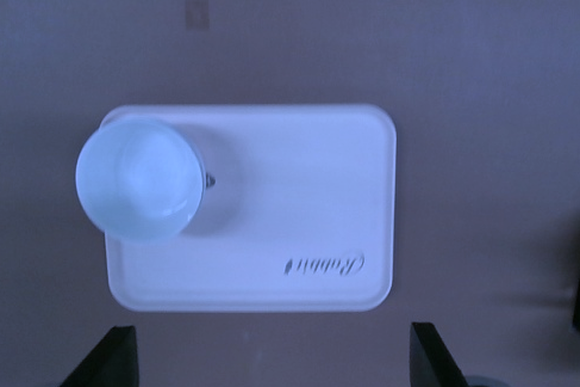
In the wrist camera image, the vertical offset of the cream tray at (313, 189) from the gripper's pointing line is 1 millimetre up.
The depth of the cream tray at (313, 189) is 488 millimetres.
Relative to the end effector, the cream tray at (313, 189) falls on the right.
